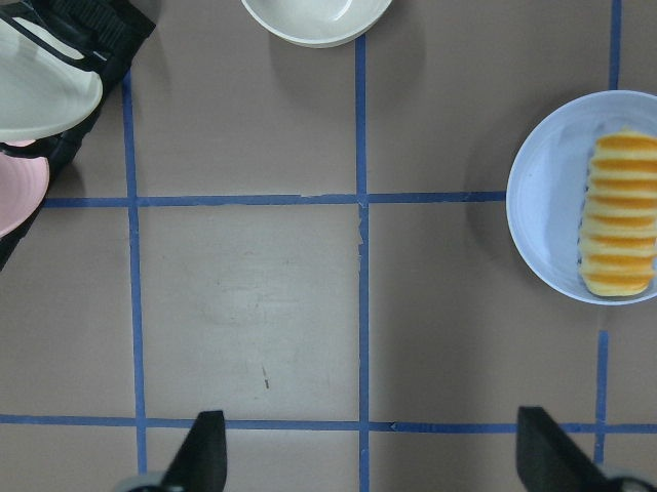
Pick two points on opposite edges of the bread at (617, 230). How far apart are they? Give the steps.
True span ~ 15.1 cm
Edges: (617, 132), (617, 296)
Span in the image = 296 - 132 = 164 px
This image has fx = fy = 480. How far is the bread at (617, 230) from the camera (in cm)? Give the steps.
Depth = focal length * true span / span in the image = 480 * 15.1 / 164 = 44.2 cm
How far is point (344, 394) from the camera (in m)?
0.500
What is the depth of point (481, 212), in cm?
47.7
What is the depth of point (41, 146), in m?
0.458
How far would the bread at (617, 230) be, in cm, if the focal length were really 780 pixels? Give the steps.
Depth = focal length * true span / span in the image = 780 * 15.1 / 164 = 71.8 cm
